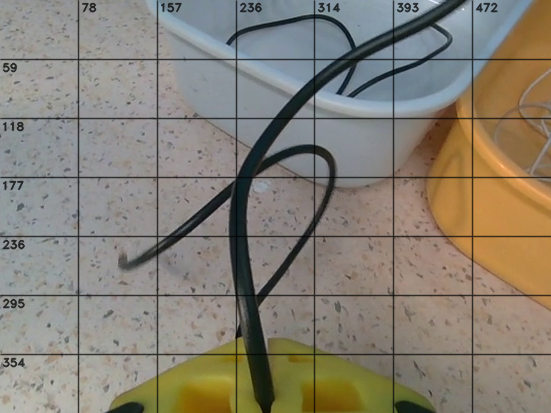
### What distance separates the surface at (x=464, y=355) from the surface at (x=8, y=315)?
18.8 cm.

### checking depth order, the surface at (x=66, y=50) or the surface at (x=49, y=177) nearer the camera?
The surface at (x=49, y=177).

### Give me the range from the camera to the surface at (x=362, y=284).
18.4 cm.

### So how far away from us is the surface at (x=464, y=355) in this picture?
16.9 cm.

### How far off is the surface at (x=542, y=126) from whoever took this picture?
25.2 cm.

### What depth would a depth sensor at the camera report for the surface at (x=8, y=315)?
15.6 cm.

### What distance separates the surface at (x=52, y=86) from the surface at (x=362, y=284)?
21.0 cm.

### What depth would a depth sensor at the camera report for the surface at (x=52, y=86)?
23.6 cm.

